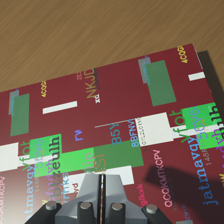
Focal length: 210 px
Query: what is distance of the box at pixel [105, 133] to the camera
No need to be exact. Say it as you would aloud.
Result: Nineteen centimetres.
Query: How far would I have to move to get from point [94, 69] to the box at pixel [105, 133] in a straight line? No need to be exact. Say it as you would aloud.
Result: Seven centimetres.
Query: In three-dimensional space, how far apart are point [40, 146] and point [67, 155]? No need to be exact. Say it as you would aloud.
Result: Three centimetres.
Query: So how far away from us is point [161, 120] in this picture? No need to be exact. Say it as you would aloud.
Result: Eighteen centimetres.
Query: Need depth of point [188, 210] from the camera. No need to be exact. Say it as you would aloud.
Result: Fifteen centimetres.
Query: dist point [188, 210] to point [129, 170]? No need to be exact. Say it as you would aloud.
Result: Five centimetres.
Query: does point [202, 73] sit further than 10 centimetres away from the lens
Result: Yes.
